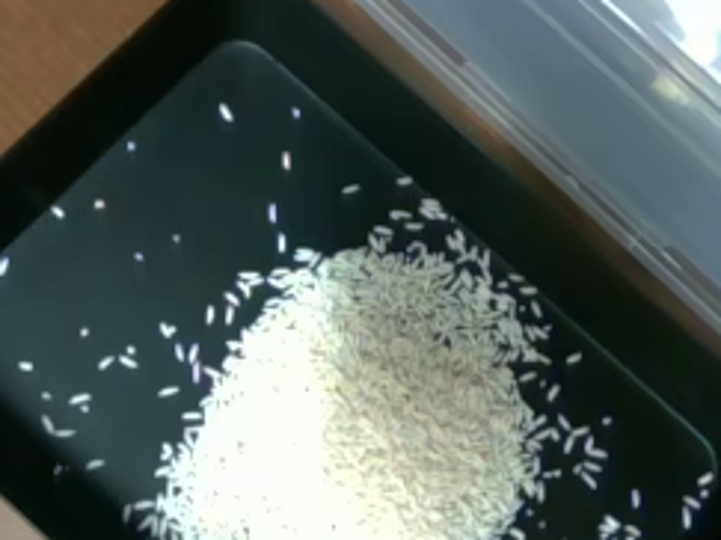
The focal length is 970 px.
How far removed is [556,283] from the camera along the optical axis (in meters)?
0.360

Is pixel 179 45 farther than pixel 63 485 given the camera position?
Yes

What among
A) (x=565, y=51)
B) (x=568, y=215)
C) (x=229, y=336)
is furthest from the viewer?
(x=568, y=215)

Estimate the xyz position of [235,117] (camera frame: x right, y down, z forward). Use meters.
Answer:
(-0.047, -0.057, 0.358)

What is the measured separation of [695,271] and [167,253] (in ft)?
0.646

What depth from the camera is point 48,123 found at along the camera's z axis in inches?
12.86

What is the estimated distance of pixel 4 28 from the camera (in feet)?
1.166

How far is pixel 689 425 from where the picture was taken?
359 millimetres

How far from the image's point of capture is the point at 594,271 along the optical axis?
1.170ft

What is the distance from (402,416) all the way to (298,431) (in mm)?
37

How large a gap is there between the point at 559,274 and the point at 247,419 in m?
0.126

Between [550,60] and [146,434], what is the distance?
7.40 inches

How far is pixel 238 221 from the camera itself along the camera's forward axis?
35.0 cm

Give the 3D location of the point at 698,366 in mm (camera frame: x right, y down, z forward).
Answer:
(122, 35, 352)

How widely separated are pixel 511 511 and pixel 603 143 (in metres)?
0.135

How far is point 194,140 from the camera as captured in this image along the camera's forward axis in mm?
354

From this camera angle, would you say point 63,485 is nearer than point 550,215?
Yes

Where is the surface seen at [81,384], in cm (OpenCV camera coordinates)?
(-9.6, 3.9, 32.8)

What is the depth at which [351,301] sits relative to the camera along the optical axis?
0.349 m

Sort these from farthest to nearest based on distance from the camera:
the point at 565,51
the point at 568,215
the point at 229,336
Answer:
the point at 568,215 > the point at 229,336 > the point at 565,51

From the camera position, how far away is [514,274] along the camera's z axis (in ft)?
1.187

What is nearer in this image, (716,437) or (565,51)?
(565,51)

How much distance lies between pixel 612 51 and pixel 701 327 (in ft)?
0.415
